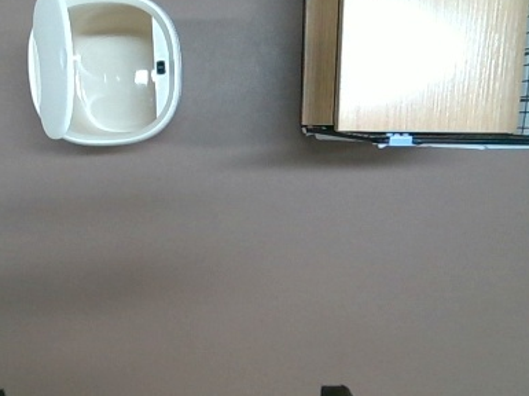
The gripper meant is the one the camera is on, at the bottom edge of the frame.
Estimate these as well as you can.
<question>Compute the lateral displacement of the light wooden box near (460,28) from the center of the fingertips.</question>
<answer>22.0 cm to the right</answer>
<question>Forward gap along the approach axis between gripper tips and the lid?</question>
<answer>approx. 30.0 cm</answer>
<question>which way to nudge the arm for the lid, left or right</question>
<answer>left</answer>
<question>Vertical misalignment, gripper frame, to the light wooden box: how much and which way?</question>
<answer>15.8 cm up</answer>
